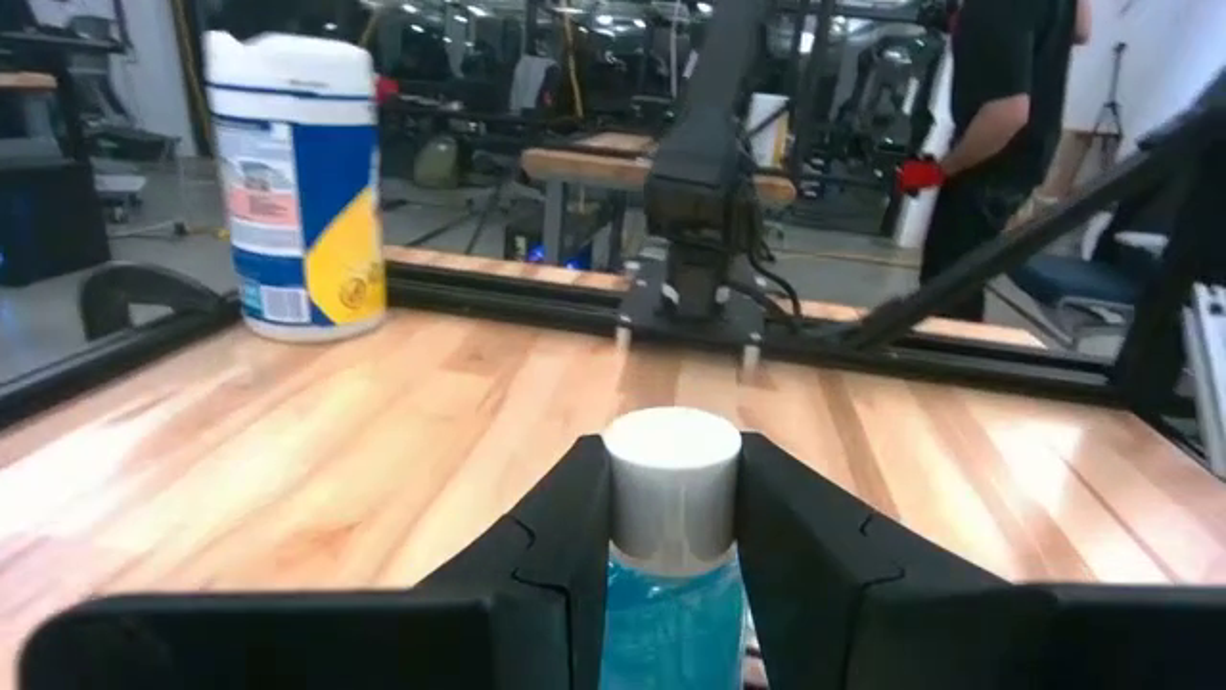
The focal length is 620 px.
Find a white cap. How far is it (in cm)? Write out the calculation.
Pixel: (671, 443)
Endpoints: (671, 407), (671, 575)
Apparent size = 575 − 407 = 168 px
Real size ≈ 2.8 cm
Depth = focal length × real size ÷ apparent size = 620 × 2.8 ÷ 168 = 10.3 cm
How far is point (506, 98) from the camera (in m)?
4.221
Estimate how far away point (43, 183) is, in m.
2.754
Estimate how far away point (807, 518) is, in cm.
7.3
